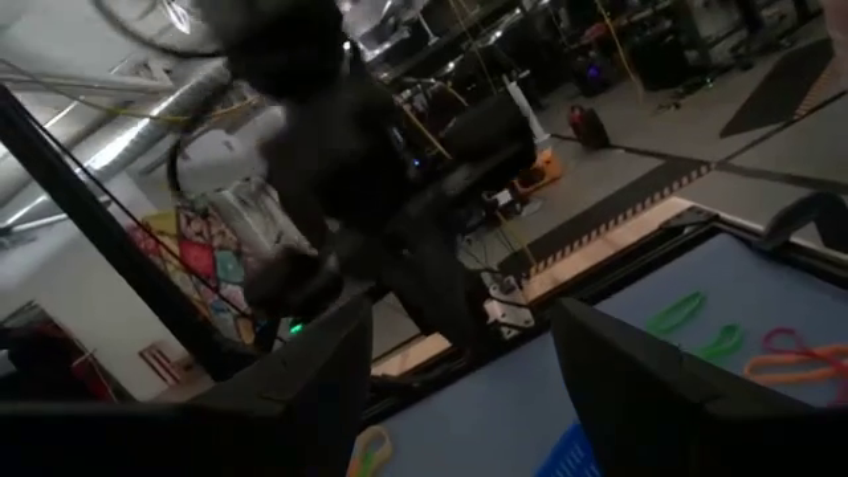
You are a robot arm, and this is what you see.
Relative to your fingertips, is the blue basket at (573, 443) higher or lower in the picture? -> lower
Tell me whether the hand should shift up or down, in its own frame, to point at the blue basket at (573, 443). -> down
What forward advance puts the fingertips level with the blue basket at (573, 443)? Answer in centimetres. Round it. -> ~19 centimetres
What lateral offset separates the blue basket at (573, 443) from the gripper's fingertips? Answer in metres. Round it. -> right by 0.12 metres
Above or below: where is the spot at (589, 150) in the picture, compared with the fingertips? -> above
